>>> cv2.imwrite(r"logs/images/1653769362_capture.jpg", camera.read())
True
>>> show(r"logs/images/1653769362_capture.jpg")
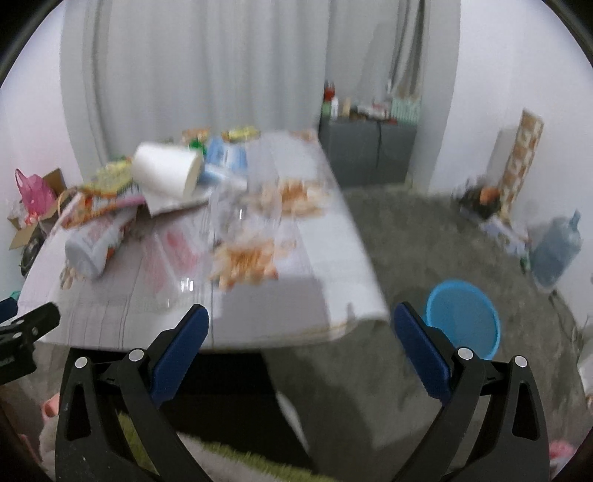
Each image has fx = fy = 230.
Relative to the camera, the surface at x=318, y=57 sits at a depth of 84.2 cm.
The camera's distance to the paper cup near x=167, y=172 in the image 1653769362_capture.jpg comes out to 22.4 cm.
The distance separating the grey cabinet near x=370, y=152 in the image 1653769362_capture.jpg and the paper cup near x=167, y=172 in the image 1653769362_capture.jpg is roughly 111.3 cm.
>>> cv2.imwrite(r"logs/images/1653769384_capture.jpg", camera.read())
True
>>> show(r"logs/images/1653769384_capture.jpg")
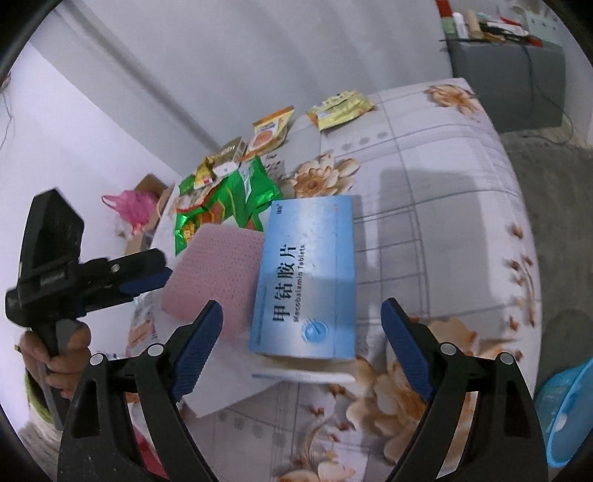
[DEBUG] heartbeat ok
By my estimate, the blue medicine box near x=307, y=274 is 15.3 cm from the camera.
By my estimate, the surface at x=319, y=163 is 27.6 cm from the camera.
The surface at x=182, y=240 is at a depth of 34.4 cm.
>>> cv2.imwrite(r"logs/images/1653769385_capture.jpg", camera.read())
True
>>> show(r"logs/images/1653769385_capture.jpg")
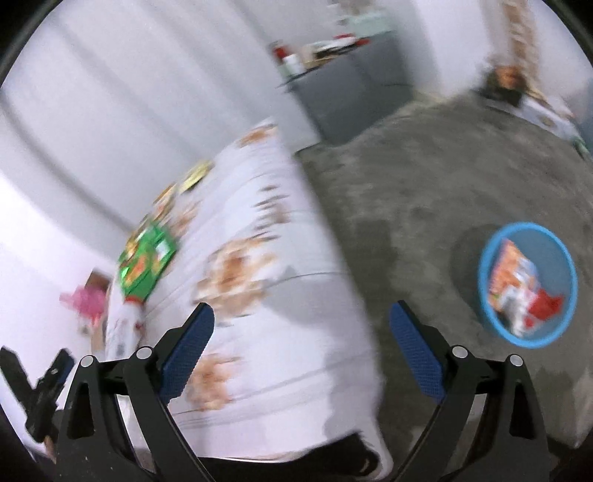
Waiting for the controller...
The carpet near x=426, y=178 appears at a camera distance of 71.1 cm.
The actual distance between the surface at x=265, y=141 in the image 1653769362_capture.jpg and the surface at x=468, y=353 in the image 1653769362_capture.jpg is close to 57.1 cm.
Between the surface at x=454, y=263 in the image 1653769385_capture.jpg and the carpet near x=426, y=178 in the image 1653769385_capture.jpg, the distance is 33.7 cm.
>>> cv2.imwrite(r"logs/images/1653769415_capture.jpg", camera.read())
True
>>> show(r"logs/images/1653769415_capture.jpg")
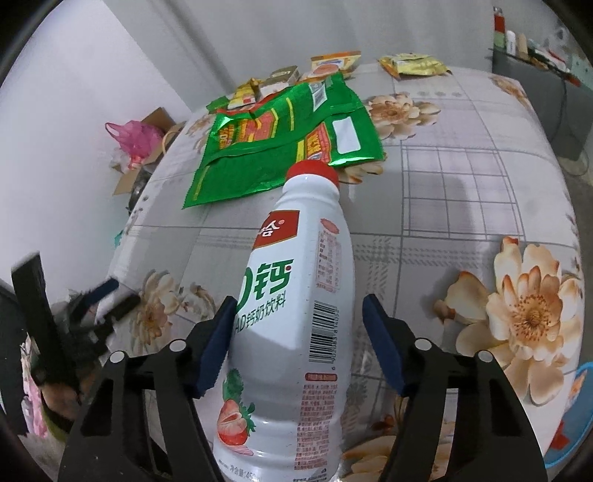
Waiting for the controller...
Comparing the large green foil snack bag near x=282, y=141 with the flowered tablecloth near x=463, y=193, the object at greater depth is the large green foil snack bag.
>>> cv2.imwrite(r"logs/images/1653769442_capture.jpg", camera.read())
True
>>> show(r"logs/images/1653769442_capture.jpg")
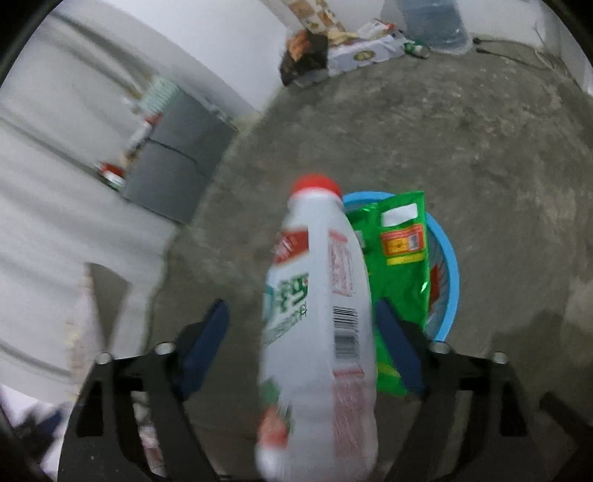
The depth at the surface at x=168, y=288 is 98.3 cm.
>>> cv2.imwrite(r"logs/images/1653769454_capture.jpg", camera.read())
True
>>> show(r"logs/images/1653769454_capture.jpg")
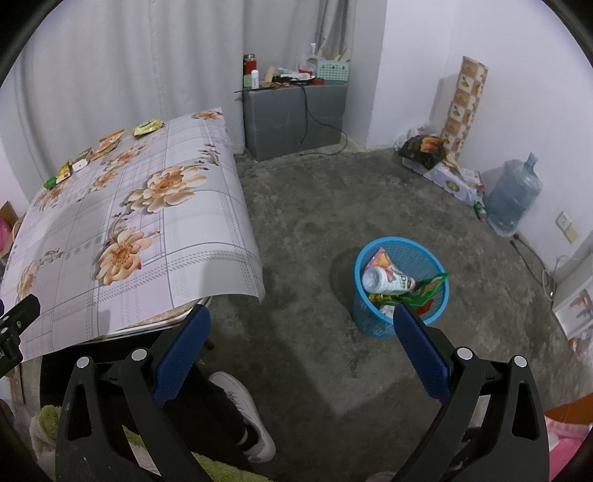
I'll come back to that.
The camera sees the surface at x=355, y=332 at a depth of 62.8 cm.
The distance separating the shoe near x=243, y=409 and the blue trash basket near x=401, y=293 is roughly 48.5 cm.
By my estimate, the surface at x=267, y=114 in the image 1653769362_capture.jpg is 101.2 cm from the camera.
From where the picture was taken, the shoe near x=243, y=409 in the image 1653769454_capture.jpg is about 41.3 cm away.
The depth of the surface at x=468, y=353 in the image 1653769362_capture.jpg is 5.8 cm.
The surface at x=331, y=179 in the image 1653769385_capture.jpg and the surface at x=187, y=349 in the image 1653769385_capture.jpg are 94.9 cm apart.
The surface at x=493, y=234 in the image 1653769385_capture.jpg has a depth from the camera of 50.0 cm.
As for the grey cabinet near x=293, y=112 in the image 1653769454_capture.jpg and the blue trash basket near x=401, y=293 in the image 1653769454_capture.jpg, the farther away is the grey cabinet.
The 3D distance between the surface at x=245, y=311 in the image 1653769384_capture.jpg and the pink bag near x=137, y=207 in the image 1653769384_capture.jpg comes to 128.9 cm.
